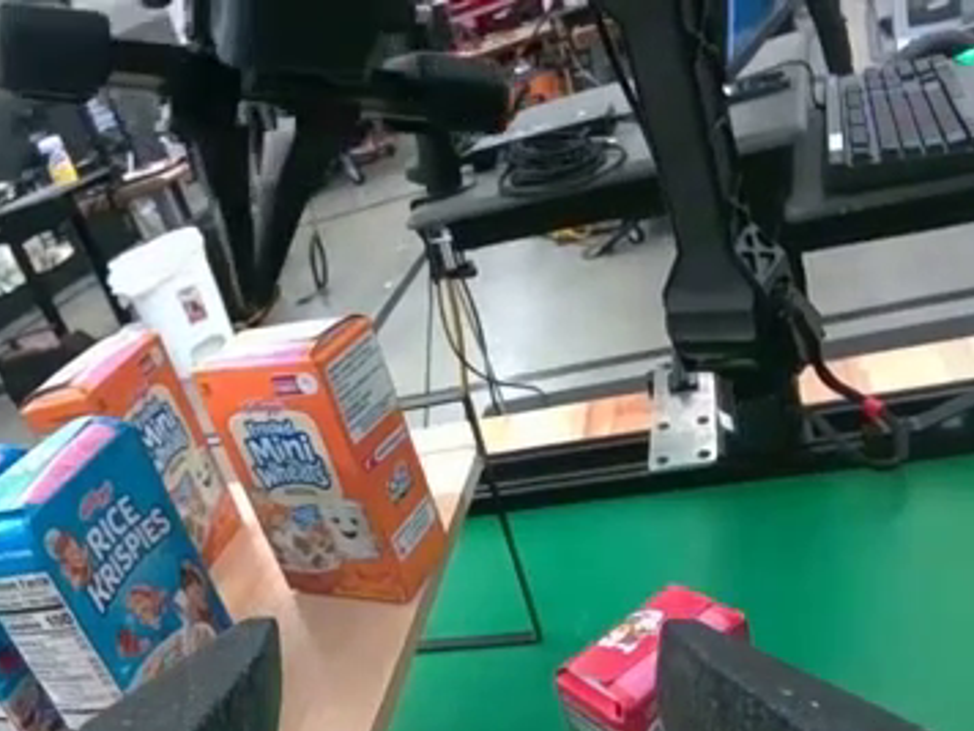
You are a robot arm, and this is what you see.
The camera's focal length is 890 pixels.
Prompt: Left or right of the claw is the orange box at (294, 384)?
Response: left

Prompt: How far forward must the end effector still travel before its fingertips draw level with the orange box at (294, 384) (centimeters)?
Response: 25.4 centimeters

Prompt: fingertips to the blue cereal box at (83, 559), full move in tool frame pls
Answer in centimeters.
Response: left: 12.2 centimeters / down: 7.3 centimeters / forward: 19.6 centimeters

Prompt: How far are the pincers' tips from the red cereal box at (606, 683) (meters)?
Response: 0.255 meters

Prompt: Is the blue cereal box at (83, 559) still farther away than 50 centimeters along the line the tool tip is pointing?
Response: no

